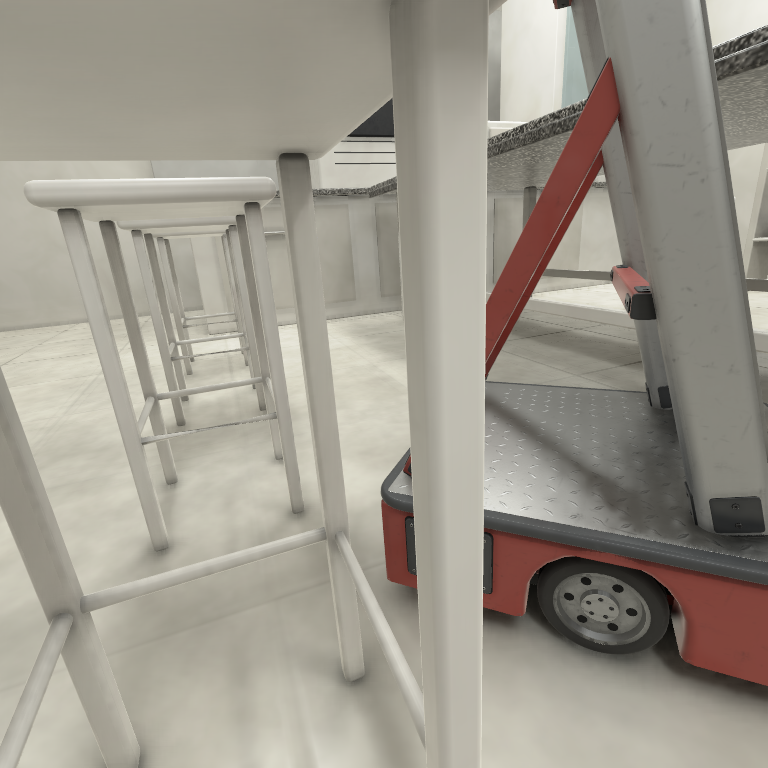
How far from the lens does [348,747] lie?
471mm

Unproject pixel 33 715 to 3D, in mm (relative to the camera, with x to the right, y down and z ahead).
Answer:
(-250, 237, 306)

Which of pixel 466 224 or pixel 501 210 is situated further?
pixel 501 210

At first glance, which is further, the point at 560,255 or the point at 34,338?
the point at 560,255

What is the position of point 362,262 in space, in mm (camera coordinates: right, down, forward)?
(-157, -885, 3116)

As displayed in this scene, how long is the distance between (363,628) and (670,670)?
15.48 inches

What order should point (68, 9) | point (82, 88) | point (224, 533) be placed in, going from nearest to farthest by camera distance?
point (68, 9) → point (82, 88) → point (224, 533)

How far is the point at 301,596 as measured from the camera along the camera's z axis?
2.227ft

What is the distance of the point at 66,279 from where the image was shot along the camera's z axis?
12.231 feet

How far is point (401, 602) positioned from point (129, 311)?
786mm

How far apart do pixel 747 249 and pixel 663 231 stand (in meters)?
3.585

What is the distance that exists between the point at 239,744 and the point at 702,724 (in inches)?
20.22

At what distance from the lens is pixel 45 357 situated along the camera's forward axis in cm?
254.2

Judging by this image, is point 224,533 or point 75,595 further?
point 224,533

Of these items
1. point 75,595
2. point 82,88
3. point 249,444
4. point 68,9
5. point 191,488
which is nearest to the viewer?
point 68,9

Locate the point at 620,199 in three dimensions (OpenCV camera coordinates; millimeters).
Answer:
(403, -315, 729)

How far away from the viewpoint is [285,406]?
814 mm

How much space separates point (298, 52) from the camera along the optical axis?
173mm

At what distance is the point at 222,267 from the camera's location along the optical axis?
9.122 ft

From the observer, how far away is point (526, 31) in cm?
346.7

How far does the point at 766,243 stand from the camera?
10.006 ft

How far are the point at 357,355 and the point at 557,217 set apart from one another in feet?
5.511

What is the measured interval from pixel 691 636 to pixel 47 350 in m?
3.411
